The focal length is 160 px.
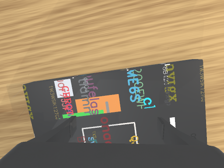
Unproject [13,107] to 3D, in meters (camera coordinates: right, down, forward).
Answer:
(-0.144, 0.034, 0.227)

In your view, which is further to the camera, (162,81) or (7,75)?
(7,75)

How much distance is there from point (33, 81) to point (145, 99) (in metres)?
0.155

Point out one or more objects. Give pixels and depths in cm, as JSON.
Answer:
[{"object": "book", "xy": [122, 103], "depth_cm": 19.2}]

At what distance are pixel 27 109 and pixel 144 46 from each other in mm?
188

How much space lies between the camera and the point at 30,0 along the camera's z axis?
20.1 centimetres

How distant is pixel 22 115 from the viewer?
22.8cm

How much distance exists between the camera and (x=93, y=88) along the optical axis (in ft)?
0.624

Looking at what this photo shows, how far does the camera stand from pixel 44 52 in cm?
21.2

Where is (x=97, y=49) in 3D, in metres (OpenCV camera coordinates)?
(-0.020, -0.045, 0.208)

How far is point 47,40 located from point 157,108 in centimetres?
16.8

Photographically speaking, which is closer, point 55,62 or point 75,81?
point 75,81

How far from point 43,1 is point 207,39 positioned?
0.217 metres

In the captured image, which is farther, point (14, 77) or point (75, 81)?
point (14, 77)

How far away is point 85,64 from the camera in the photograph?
212 mm

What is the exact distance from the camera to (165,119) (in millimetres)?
193

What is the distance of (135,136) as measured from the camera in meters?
0.198

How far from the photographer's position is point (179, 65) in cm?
18.1
